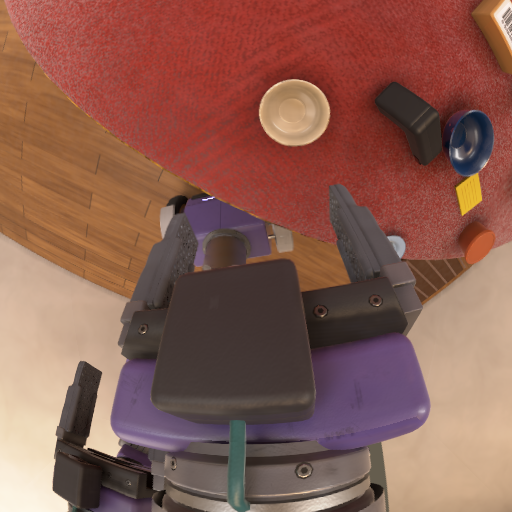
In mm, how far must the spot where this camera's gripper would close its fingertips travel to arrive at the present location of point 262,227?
731

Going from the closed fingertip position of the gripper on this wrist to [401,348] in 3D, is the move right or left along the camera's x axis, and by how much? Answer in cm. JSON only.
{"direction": "right", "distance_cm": 3.7}

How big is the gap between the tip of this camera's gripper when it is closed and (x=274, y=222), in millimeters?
267

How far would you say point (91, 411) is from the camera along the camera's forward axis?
155 mm

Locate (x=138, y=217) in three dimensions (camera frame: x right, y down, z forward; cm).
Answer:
(-68.9, -22.6, 126.3)

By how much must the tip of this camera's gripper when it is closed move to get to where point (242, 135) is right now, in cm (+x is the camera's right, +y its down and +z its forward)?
(-2.1, -14.3, 15.0)

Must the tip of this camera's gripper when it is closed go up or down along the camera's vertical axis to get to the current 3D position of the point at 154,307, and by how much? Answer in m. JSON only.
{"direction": "down", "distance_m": 0.051}

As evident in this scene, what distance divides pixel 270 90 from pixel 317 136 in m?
0.085

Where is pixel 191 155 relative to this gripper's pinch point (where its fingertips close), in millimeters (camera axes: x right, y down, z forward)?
(-98, -123, 168)

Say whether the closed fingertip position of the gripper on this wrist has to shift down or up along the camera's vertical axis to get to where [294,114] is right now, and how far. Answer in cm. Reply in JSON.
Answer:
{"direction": "up", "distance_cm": 16.4}

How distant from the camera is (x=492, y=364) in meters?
1.100

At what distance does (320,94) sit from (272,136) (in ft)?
0.274

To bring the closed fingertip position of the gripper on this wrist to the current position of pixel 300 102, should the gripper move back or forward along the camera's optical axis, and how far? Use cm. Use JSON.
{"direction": "forward", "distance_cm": 11.0}

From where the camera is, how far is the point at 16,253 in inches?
50.89

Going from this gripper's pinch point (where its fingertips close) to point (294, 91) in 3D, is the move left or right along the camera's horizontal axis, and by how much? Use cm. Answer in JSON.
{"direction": "right", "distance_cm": 4.8}

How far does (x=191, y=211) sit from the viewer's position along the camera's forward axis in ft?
3.188

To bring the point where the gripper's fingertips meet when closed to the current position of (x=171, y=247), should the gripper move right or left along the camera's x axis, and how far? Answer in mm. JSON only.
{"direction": "left", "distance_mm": 49}

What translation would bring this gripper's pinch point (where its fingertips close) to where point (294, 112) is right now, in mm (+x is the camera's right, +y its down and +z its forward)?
(50, -166, 120)

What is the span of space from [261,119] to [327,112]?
85mm

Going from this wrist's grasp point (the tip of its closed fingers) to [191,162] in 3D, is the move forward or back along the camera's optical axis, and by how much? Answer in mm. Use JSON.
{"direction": "forward", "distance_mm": 175}
